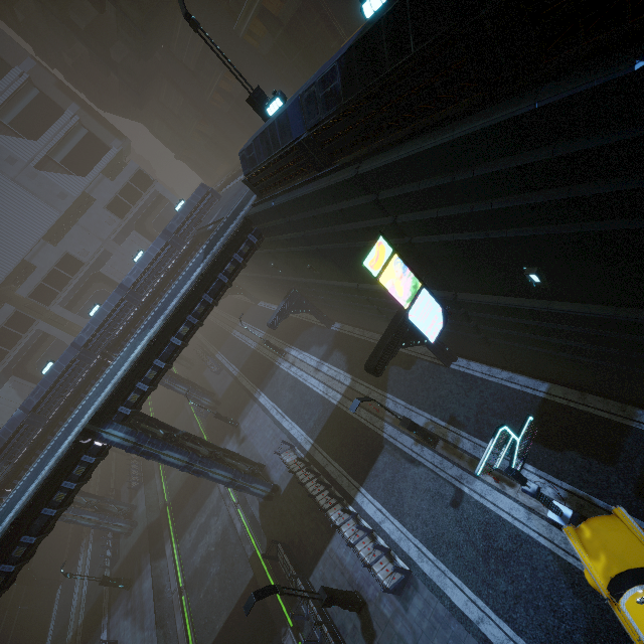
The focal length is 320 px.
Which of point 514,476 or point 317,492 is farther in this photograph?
point 317,492

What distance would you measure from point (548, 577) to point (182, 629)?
22087mm

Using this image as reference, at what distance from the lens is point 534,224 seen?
7.01 m

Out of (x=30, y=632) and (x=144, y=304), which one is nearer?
(x=144, y=304)

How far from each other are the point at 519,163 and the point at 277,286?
2358 centimetres

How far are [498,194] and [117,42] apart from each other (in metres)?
47.0

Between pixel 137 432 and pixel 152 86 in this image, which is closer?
pixel 137 432

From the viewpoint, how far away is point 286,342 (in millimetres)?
31531

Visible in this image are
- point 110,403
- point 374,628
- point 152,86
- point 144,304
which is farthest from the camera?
point 152,86

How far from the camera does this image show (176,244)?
28641 mm

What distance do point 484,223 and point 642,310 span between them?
4291 mm

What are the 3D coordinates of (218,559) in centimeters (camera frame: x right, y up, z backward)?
(-729, -1681, -2275)

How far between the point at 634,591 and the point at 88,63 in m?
66.3

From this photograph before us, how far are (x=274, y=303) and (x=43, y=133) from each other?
38.1 metres

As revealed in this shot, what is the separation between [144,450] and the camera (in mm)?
16375

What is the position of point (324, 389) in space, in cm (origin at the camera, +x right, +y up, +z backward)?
(18, -497, -2355)

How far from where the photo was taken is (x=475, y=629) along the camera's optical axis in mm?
11000

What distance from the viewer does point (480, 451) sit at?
14.0 meters

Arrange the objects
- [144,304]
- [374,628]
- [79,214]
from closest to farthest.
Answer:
[374,628] < [144,304] < [79,214]

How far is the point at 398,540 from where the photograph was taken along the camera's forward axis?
46.8 feet

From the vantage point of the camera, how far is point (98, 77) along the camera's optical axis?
43.5m

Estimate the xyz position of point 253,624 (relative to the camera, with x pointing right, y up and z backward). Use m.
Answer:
(-3.87, -16.99, -18.09)

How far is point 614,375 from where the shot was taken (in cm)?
1034
